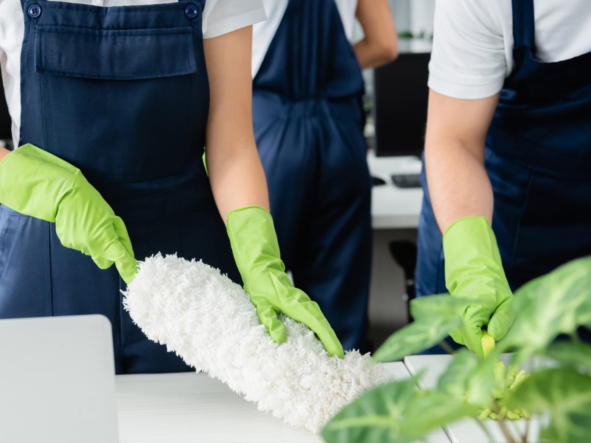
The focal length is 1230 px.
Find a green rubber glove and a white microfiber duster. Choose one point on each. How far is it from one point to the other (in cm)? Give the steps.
Green rubber glove: pixel (272, 278), depth ≈ 175.8 cm
White microfiber duster: pixel (245, 343), depth ≈ 157.2 cm
Gap in the image plane ≈ 9.2 cm
Depth gap = 175.8 - 157.2 = 18.6 cm
Straight-line distance = sqrt(gap in the image plane^2 + depth gap^2) = sqrt(9.2^2 + 18.6^2) = 20.8 cm
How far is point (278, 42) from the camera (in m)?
2.683
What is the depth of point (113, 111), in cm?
187.1
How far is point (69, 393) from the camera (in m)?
1.373
